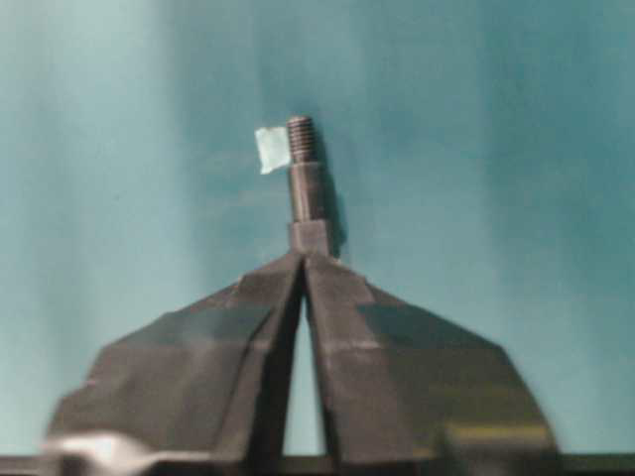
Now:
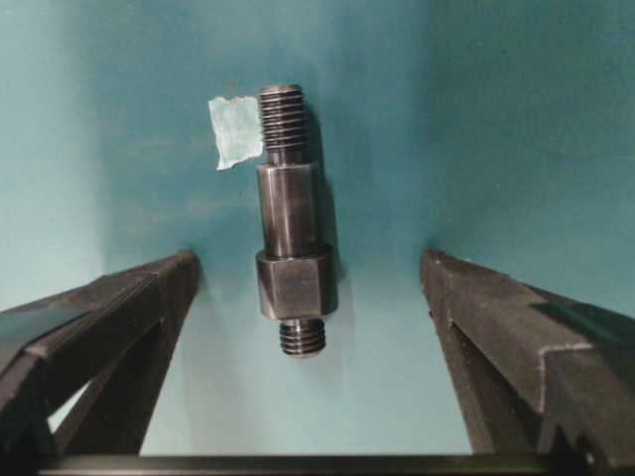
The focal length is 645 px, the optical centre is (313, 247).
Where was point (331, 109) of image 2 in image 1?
[330, 132]
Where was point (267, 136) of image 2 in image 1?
[291, 146]
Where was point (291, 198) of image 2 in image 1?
[307, 182]
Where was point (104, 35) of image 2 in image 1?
[193, 95]
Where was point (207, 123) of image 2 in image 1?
[254, 145]
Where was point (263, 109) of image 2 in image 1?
[289, 131]
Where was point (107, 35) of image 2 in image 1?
[194, 95]
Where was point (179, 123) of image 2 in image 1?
[237, 145]
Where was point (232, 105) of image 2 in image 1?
[270, 133]
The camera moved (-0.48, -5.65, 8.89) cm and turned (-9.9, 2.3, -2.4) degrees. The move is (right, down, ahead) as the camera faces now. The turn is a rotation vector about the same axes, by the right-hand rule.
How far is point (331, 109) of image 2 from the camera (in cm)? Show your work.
Same point in image 1: (330, 132)
Lens distortion: small
With the camera's turn undone = (330, 132) rotated by (9.9, -2.3, 2.4) degrees = (312, 13)
Disparity in y = 13 - 109 = -96 px
Pixels from centre = 13 - 247 = -234 px
Depth = (focal length * move down - pixels from centre * move ahead) / disparity = (645 * (-5.65) - (-234) * 8.89) / (-96) = (-3644.25 - (-2080.26)) / (-96) = -1563.99 / (-96) = 16.3 cm
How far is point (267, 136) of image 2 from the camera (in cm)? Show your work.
Same point in image 1: (291, 146)
Lens distortion: small
With the camera's turn undone = (291, 146) rotated by (9.9, -2.3, 2.4) degrees = (270, 26)
Disparity in y = 26 - 136 = -110 px
Pixels from centre = 26 - 247 = -221 px
Depth = (focal length * move down - pixels from centre * move ahead) / disparity = (645 * (-5.65) - (-221) * 8.89) / (-110) = (-3644.25 - (-1964.69)) / (-110) = -1679.56 / (-110) = 15.3 cm
